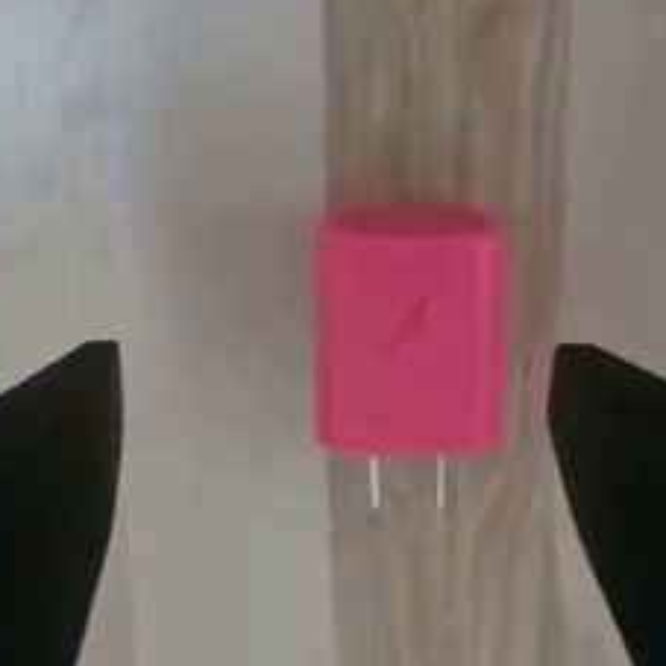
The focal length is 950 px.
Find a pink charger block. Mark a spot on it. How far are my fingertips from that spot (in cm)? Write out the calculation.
Where the fingertips would meet: at (343, 391), depth ≈ 11.0 cm
Pink charger block: at (415, 256), depth ≈ 15.5 cm
Ahead = object depth - fingertip depth = 15.5 - 11.0 = 4.5 cm
Right of the fingertips ≈ 1.6 cm
Down from the fingertips ≈ -1.4 cm
Distance = sqrt(ahead^2 + right^2 + down^2) = sqrt(4.5^2 + 1.6^2 + (-1.4)^2) = 5.0 cm
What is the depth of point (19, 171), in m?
0.194
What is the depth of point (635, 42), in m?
0.178
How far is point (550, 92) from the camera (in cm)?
18.1
